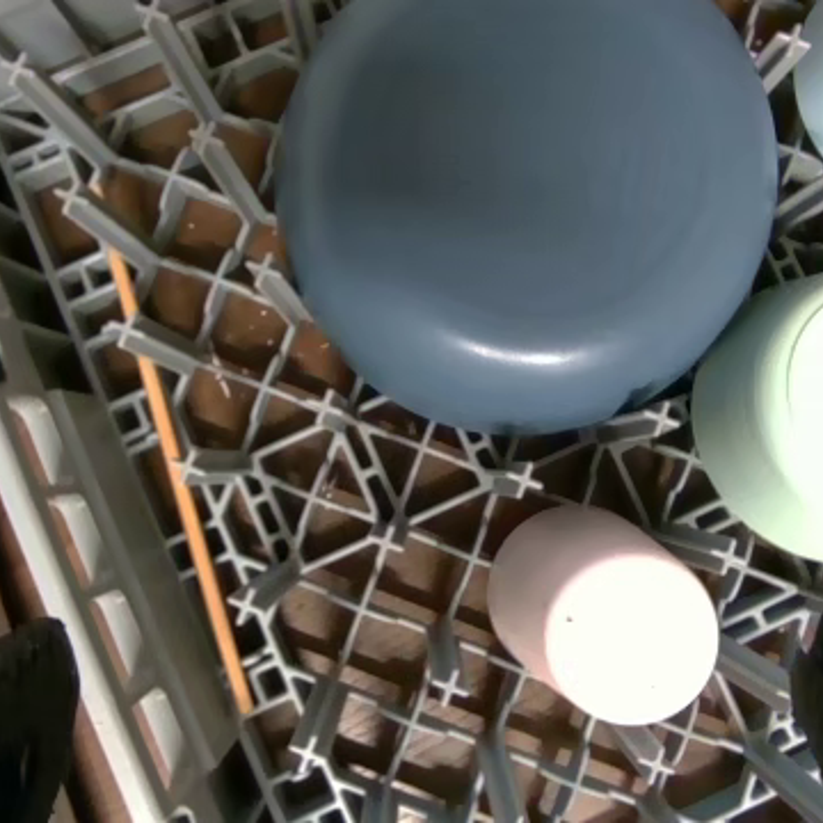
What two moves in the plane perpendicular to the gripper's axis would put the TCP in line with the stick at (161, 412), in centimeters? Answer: left by 11.7 cm / down by 6.5 cm
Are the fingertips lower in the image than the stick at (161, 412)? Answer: yes
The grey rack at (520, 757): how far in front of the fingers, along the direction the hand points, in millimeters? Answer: approximately 166 mm
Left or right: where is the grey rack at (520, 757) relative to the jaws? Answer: right
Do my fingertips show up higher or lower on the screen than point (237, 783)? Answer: higher
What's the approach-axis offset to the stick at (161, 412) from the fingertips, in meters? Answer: approximately 0.221 m
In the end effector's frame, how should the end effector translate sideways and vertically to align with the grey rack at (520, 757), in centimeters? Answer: right by 4.1 cm / down by 21.0 cm
